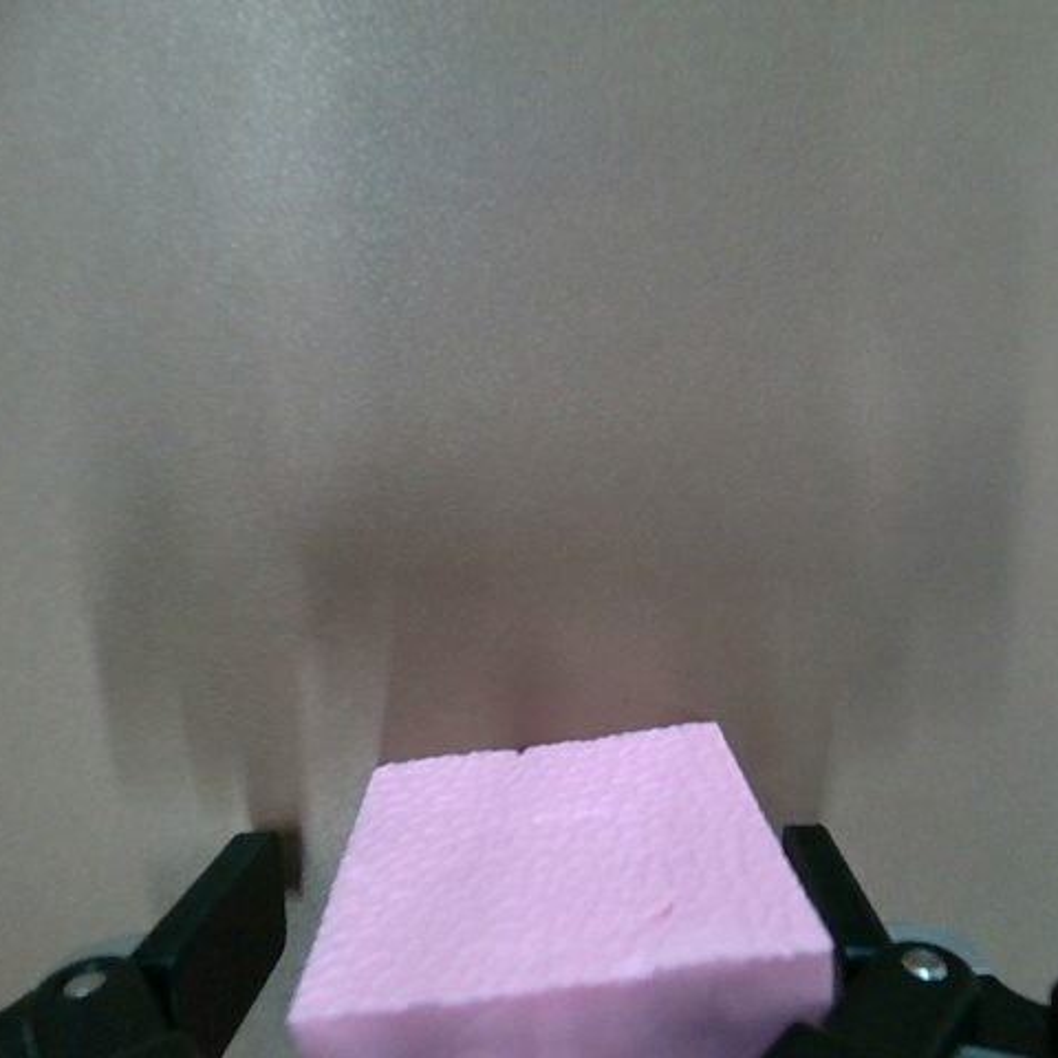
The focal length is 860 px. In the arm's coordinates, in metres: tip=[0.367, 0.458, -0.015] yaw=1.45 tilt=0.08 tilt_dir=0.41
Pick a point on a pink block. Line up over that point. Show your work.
Pink block: pixel (571, 898)
Going straight down, the gripper lands at: (532, 842)
Error right in the picture: about 0.006 m
Error up in the picture: about 0.023 m, ignoring height (the point only appears below the landing spot because of the viewpoint)
Picture right, in the arm's axes = (cos(yaw), sin(yaw)) = (cos(1.45), sin(1.45)) = (0.121, 0.993)
Picture up, in the arm's axes = (-sin(yaw), cos(yaw)) = (-0.993, 0.121)
Move = error right * picture right + error up * picture up = 0.006 * (0.121, 0.993) + 0.023 * (-0.993, 0.121) = (-0.022, 0.009) m
Goal = tip + move = (0.367, 0.458) + (-0.022, 0.009) = (0.345, 0.467) m
Length of the move = sqrt((-0.022)^2 + 0.009^2) = 0.024 m
Lined up before moving (within 0.02 m)? 0.024 >= 0.02, so no
